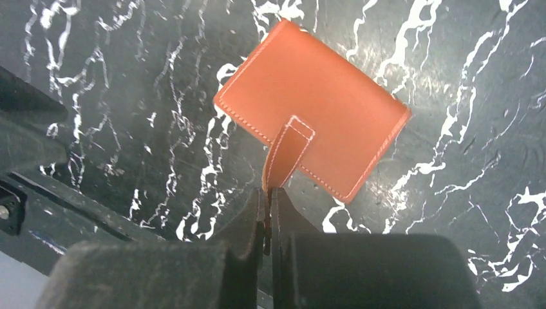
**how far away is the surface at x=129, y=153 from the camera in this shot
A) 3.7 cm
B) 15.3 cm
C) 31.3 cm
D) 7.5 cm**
C)

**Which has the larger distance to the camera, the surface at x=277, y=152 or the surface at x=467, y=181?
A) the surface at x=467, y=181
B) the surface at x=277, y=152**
A)

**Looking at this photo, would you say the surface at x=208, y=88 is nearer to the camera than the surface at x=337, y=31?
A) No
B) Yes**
A)

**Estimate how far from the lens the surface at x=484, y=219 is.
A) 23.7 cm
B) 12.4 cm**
A)

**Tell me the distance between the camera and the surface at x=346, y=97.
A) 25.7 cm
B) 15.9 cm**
B)

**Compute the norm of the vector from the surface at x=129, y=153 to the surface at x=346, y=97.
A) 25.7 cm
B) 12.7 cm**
A)

